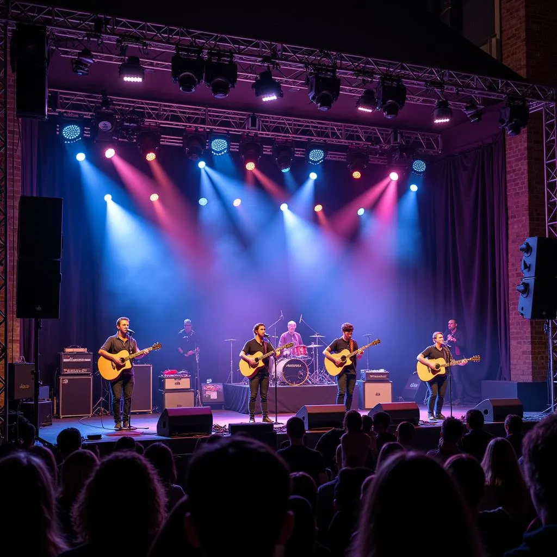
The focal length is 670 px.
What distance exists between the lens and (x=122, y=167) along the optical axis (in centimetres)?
1591

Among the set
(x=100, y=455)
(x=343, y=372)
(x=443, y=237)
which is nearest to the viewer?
(x=100, y=455)

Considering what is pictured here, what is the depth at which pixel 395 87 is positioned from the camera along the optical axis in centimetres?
1185

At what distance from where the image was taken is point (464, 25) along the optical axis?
16.5 meters

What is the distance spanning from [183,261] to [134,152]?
9.54 ft

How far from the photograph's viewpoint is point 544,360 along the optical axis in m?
13.8

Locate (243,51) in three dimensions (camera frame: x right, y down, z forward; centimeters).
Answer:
(-58, -376, 1103)

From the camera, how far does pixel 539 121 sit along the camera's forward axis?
14180mm

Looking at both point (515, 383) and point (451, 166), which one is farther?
point (451, 166)

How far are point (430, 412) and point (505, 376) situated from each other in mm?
3586

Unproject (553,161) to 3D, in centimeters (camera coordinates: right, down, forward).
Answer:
(552, -235, 1337)

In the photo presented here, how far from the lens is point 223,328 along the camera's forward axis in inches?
674

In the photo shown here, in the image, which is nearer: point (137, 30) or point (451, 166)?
point (137, 30)

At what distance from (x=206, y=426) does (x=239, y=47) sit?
613 cm

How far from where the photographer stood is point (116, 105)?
1461 cm

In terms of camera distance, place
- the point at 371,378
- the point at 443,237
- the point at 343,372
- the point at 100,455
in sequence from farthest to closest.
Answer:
the point at 443,237, the point at 371,378, the point at 343,372, the point at 100,455

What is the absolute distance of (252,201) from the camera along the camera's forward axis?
17.5 metres

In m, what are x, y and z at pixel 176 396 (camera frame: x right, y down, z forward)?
(-2.16, 2.51, 14.11)

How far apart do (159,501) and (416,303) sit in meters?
16.7

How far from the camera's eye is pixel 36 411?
304 inches

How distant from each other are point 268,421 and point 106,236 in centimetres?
658

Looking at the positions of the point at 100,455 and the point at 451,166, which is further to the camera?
the point at 451,166

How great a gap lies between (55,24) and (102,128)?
423 centimetres
